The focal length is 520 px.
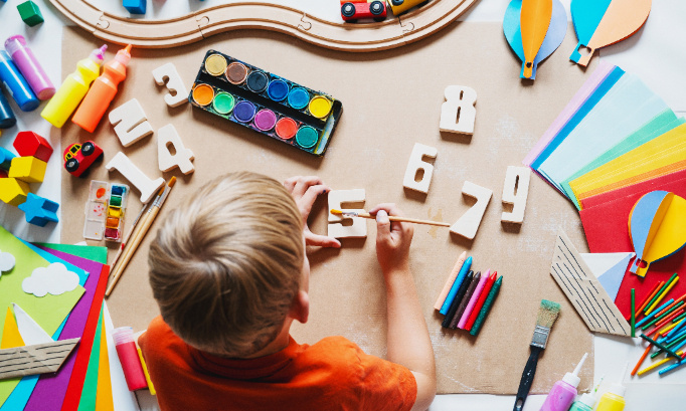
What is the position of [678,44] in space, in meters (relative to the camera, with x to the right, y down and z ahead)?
(0.72, -0.34, 1.11)

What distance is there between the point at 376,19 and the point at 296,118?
28cm

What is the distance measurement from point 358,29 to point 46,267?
857 millimetres

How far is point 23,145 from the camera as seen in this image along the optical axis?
115 centimetres

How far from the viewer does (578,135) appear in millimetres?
1079

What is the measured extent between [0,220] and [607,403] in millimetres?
1341

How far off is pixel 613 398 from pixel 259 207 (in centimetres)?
81

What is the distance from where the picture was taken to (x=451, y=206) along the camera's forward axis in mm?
1091

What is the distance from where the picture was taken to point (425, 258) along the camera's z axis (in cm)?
108

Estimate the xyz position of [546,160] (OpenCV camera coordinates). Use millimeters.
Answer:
(425, -94, 1082)

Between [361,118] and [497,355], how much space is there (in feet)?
1.86

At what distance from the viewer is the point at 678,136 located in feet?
3.48

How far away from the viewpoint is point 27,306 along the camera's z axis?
112 cm

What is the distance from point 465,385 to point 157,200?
76cm

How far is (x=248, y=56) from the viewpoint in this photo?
116 cm

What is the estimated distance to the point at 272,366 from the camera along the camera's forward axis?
759 mm

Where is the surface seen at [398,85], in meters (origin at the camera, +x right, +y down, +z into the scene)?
(0.12, -0.26, 1.12)

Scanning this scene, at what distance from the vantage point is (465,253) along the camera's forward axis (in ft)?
3.54
